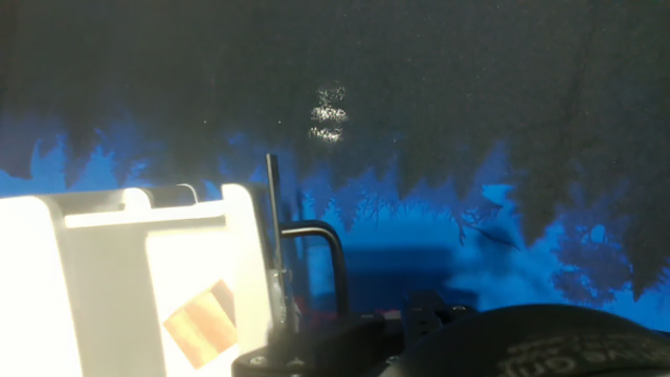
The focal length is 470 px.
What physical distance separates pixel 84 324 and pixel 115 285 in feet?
0.132

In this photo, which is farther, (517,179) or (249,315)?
(517,179)

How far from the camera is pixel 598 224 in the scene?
38.2cm

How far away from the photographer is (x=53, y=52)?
1.195 ft

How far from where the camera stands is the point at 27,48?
1.193 feet

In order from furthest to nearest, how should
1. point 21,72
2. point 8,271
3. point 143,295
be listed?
point 21,72, point 143,295, point 8,271

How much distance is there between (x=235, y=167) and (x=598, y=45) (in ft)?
0.996

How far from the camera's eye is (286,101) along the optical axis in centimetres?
37.2

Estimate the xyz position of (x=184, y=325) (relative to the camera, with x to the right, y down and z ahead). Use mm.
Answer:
(-80, 68, 241)

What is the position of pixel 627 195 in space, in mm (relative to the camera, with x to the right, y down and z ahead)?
(230, 4, 382)

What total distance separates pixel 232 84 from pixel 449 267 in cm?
22.5

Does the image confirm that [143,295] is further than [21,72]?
No

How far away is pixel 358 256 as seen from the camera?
378 millimetres

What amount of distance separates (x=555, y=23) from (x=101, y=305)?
369 mm

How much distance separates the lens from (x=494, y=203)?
379 mm

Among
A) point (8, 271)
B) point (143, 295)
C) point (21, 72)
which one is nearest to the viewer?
point (8, 271)

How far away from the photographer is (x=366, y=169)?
375 mm

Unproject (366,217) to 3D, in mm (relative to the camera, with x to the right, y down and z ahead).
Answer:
(20, 21, 376)

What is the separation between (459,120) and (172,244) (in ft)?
0.767

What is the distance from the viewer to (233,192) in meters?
0.186

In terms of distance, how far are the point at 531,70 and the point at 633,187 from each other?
0.412 feet

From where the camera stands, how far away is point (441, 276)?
0.380m
